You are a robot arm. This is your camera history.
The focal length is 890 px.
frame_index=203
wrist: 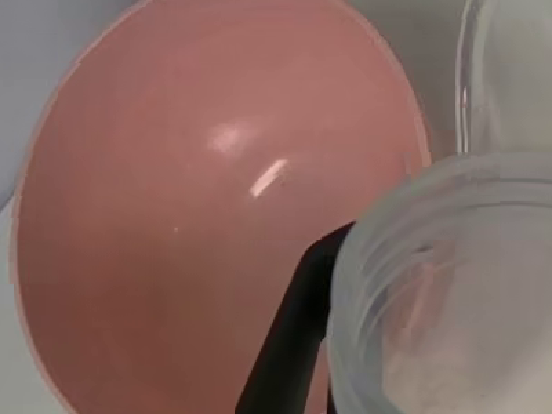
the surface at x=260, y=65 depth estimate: 31.3 centimeters
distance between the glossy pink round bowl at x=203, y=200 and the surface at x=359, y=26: 11.8 centimeters
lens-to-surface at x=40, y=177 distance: 31.4 centimeters
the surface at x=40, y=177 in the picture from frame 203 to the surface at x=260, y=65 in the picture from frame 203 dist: 8.3 centimeters
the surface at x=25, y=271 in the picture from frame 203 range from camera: 30.7 centimeters
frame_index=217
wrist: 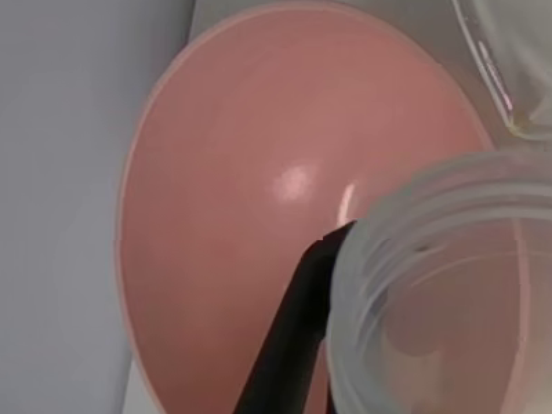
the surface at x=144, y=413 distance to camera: 42.5 centimeters
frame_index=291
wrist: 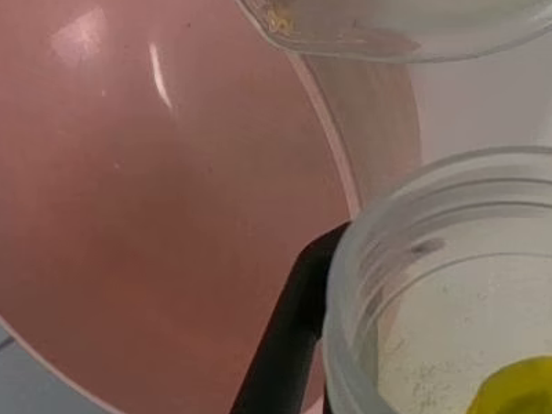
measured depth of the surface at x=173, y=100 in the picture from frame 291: 28.4 centimeters
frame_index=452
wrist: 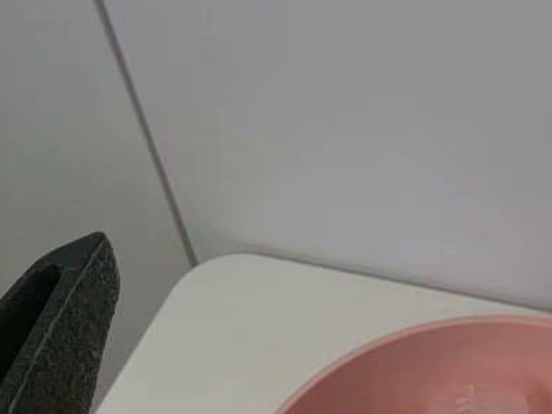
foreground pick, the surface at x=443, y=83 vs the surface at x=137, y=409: the surface at x=443, y=83
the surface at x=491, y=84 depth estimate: 29.4 centimeters
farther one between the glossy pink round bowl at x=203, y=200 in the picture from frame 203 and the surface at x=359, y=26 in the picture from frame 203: the glossy pink round bowl at x=203, y=200 in the picture from frame 203
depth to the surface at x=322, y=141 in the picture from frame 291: 26.2 centimeters
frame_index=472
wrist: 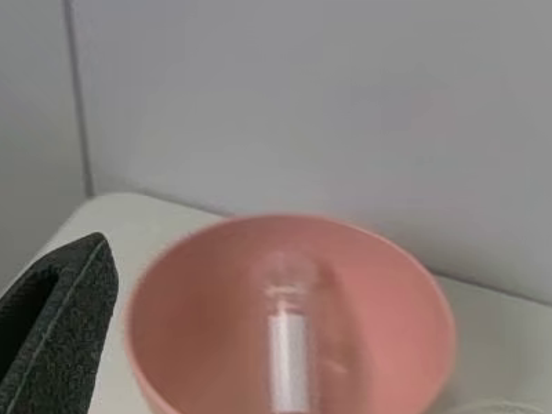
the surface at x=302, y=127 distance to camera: 51.3 centimeters
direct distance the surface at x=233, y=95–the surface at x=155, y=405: 20.2 centimeters
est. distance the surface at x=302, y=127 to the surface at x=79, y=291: 41.1 centimeters
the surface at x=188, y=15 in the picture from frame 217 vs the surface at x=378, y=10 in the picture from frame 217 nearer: the surface at x=378, y=10 in the picture from frame 217
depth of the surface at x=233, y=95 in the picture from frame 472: 51.8 centimeters
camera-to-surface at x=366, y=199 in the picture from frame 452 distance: 36.0 centimeters
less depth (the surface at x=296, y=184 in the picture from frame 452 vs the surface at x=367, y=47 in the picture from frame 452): the surface at x=367, y=47 in the picture from frame 452
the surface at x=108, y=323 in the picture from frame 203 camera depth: 32.1 centimeters
